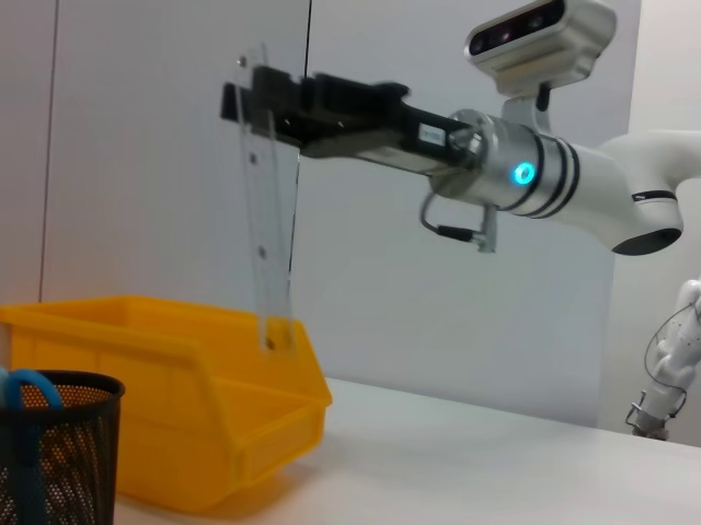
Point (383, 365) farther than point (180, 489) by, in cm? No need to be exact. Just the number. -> 41
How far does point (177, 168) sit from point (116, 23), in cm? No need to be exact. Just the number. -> 15
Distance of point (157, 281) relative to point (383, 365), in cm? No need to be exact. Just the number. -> 33
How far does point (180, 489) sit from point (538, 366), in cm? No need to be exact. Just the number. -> 48
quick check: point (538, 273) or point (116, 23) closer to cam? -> point (116, 23)
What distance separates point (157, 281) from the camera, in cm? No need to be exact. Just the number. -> 66
